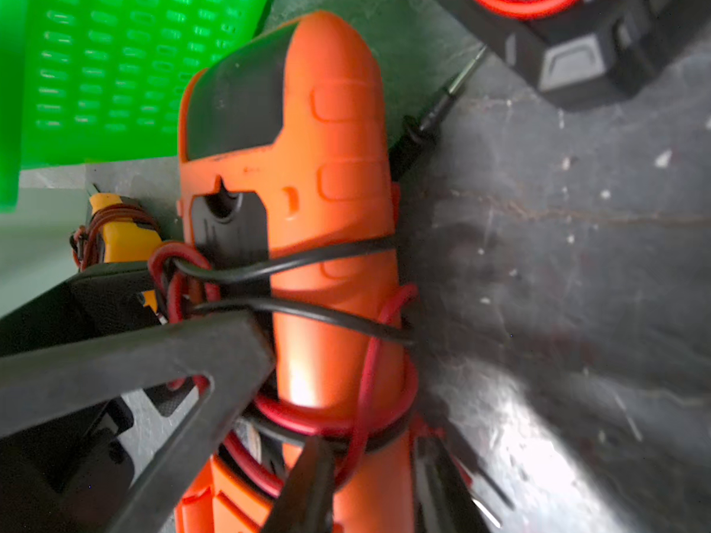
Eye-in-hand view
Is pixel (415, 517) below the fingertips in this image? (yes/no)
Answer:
yes
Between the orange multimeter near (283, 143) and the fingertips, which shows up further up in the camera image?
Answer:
the orange multimeter near (283, 143)
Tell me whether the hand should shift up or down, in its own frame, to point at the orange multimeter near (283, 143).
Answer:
up
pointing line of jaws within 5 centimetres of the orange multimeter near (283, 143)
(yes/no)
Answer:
no
